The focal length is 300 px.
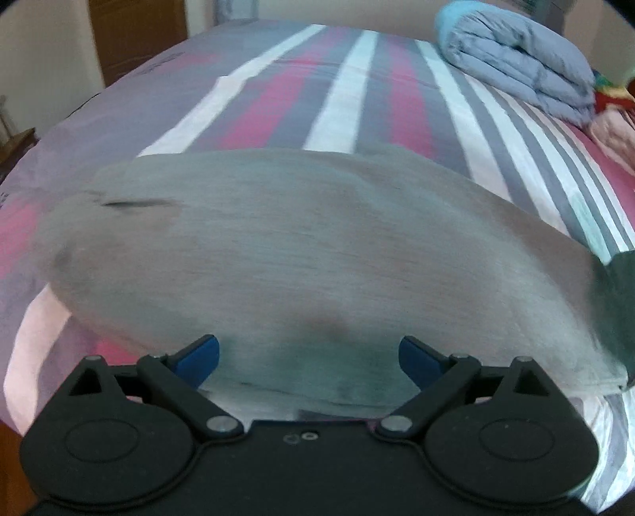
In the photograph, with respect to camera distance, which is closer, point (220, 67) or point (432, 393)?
point (432, 393)

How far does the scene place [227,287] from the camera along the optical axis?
0.197m

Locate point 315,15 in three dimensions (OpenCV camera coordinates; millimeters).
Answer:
(31, -1377, 1163)

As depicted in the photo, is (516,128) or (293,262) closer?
(293,262)

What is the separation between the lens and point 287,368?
0.549 ft

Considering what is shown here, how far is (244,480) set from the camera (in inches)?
1.71

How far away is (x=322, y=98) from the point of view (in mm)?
405

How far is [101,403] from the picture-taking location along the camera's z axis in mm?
56

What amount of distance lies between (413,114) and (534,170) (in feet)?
0.716

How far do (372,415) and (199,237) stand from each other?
180 millimetres

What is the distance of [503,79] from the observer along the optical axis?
0.569 metres

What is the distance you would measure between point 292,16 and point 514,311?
175.8 cm

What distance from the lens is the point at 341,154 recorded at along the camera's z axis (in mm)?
293

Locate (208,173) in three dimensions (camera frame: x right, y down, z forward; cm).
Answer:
(-10.1, -9.5, 27.3)

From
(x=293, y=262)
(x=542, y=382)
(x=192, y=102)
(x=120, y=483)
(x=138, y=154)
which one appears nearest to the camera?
(x=120, y=483)

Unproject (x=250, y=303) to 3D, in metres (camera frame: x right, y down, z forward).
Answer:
(-0.039, 0.023, 0.191)

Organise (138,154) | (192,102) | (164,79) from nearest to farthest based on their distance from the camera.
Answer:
(138,154) → (192,102) → (164,79)

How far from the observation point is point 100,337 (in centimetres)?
18.2

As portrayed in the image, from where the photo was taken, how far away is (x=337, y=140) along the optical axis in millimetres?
333

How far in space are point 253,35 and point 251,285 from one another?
35.18 inches

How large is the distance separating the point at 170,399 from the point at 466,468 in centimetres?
7.2

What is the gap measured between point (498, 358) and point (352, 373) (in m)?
0.108

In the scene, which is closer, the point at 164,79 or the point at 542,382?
the point at 542,382
